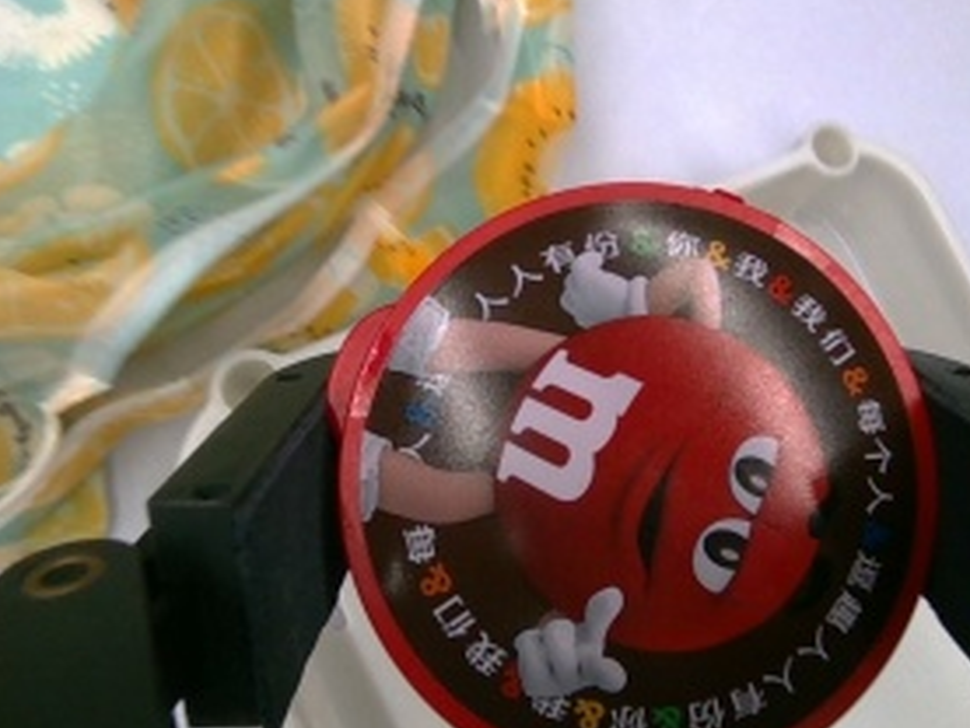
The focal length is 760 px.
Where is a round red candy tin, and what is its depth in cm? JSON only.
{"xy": [639, 456], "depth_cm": 7.0}
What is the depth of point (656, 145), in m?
0.241
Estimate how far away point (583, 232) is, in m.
0.073
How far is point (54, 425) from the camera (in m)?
0.148
